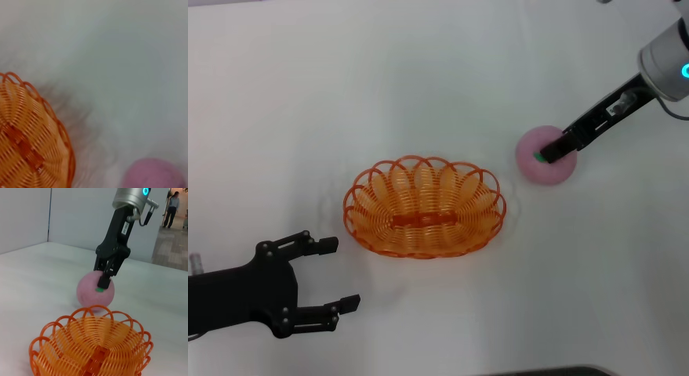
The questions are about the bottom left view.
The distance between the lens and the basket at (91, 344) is 31.6 cm.
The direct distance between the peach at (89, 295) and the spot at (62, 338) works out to 10.5 cm.
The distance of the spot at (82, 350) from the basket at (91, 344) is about 1.7 cm.
